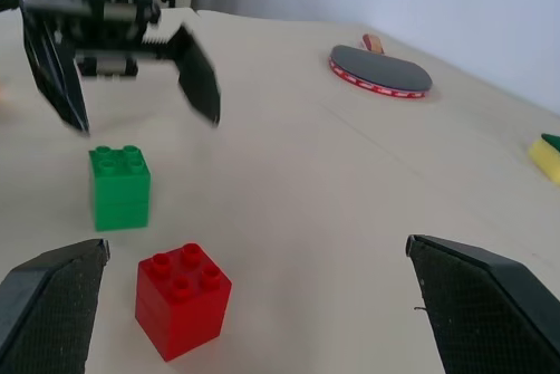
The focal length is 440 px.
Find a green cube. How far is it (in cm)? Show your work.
Position in the image: (119, 187)
Opposite edges: (119, 148), (124, 228)
Apparent span = √((124 - 119)² + (228 - 148)²) = 80 px
Physical span ≈ 4.7 cm
Distance from the camera = focal length · physical span / apparent span = 440 · 4.7 / 80 = 25.9 cm
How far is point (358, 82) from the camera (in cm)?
57.0
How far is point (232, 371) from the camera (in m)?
0.201
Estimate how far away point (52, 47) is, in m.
0.225
